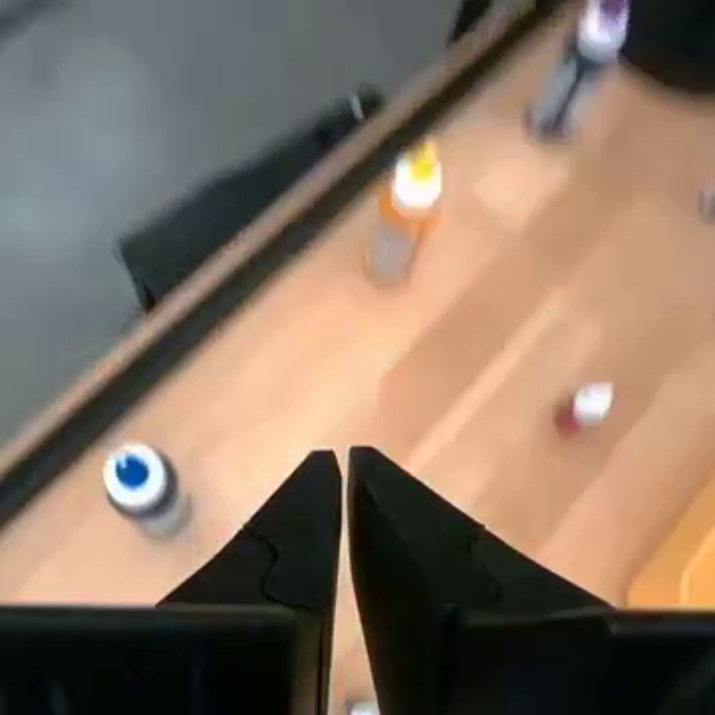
the 3d offset from hand to the blue-capped bottle at (x=143, y=489) in hand frame
Give it in inches. Tell me briefly. -> 3.0 inches left, 3.8 inches down and 6.1 inches forward to reach the blue-capped bottle at (x=143, y=489).
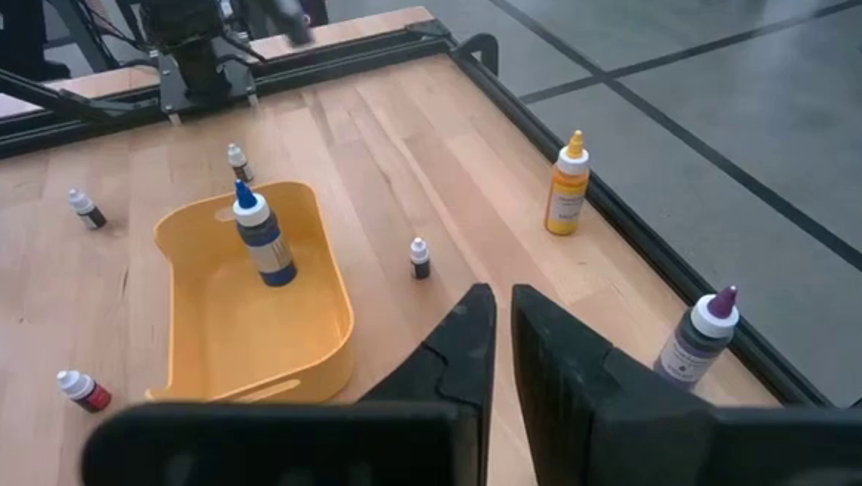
the 3d offset from hand to the small bottle at (x=84, y=392) in hand frame
Give it in inches. Tell me briefly. -> 11.7 inches left, 7.4 inches down and 8.1 inches forward to reach the small bottle at (x=84, y=392).
